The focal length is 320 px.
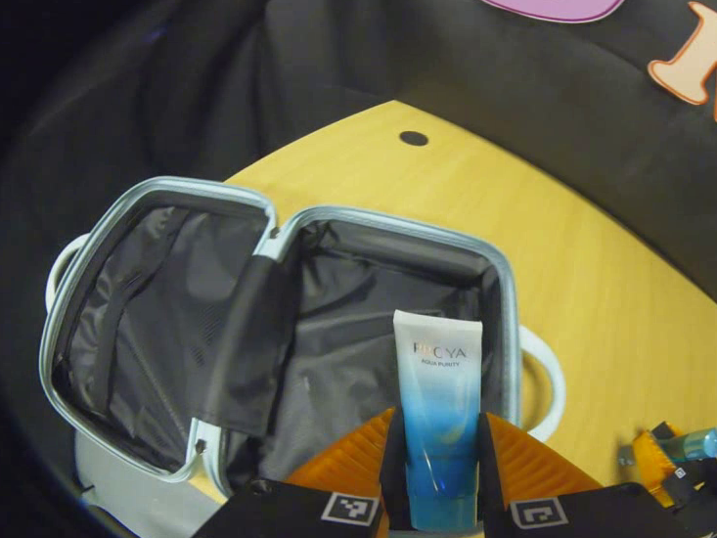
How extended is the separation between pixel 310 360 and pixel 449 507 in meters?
0.204

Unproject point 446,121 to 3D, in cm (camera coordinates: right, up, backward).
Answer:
(16.6, 36.6, -59.2)

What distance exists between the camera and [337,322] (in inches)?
12.11

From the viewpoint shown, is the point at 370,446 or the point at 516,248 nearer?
the point at 370,446

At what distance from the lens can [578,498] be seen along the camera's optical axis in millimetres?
44

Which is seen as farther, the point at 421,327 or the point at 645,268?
the point at 645,268

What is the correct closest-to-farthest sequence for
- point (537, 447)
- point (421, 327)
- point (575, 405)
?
point (537, 447) → point (421, 327) → point (575, 405)

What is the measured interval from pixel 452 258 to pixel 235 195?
247mm

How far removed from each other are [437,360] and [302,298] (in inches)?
8.07

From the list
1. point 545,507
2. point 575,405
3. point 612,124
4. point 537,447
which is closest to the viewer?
point 545,507

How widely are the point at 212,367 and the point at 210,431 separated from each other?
0.186 feet

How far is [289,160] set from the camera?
1.527ft

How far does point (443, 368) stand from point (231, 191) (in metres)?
0.300

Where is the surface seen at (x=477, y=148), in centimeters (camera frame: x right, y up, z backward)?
(21.7, 27.6, -54.4)

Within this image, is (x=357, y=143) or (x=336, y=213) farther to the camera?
(x=357, y=143)

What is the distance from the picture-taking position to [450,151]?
52.3cm

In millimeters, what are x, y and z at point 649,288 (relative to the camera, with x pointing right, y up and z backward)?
(504, -29, -376)

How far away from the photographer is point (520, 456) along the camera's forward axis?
3.23 inches

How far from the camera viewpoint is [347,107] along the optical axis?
722mm

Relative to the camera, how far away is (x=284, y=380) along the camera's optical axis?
0.271 metres

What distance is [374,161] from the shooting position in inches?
18.88

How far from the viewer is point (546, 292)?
0.352m

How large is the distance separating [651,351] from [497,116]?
21.83 inches
